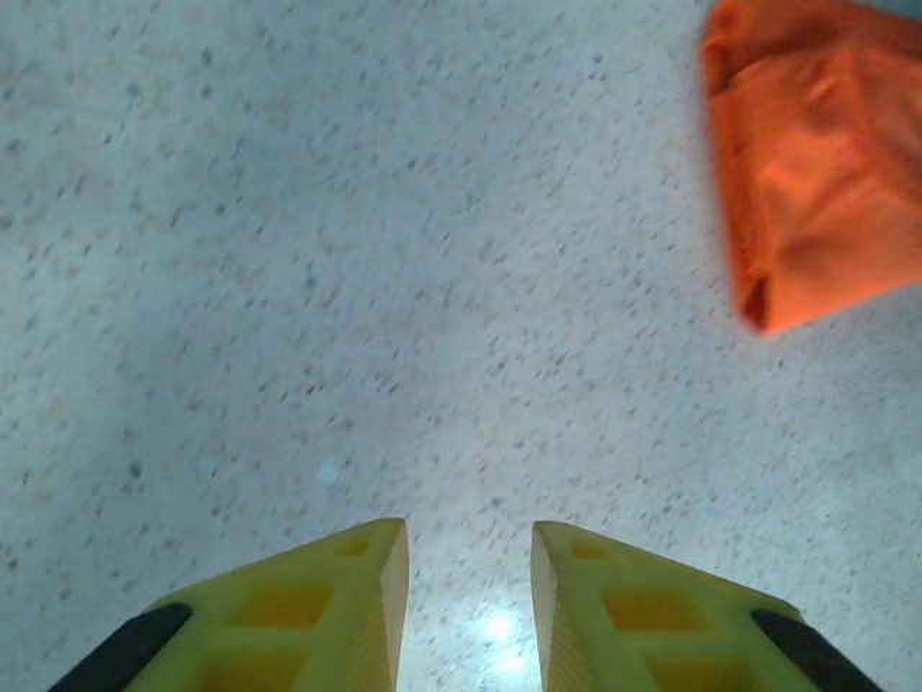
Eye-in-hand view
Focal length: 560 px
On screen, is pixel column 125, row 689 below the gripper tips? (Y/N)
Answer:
Y
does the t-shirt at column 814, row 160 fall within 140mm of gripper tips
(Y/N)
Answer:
N
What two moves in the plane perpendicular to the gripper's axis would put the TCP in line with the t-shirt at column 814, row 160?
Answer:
right 169mm; up 29mm
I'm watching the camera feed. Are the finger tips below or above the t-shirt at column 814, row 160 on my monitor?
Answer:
below
